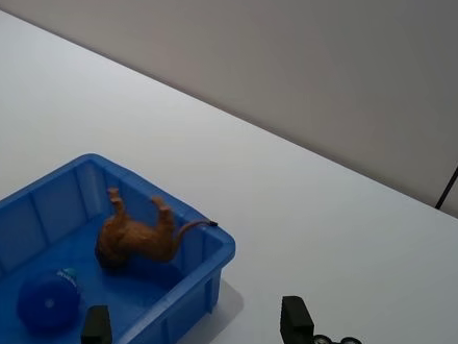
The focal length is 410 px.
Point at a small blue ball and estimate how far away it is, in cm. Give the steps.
Location: (47, 305)
Endpoints: (17, 312), (78, 292)
Apparent size = sqrt((78 - 17)^2 + (312 - 292)^2) = 64 px
Real size ≈ 4.7 cm
Depth = focal length * real size / apparent size = 410 * 4.7 / 64 = 30.1 cm
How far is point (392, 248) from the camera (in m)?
0.38
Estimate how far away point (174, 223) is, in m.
0.33
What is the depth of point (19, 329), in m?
0.33
